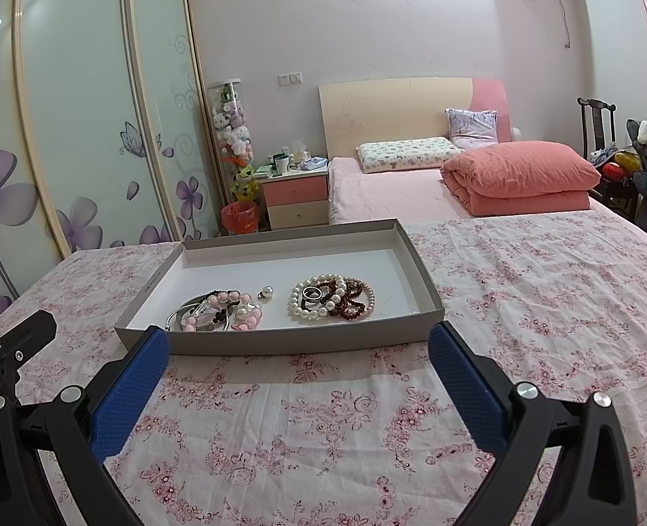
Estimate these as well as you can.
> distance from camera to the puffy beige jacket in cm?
Can't see any puffy beige jacket
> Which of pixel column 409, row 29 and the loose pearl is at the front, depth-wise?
The loose pearl
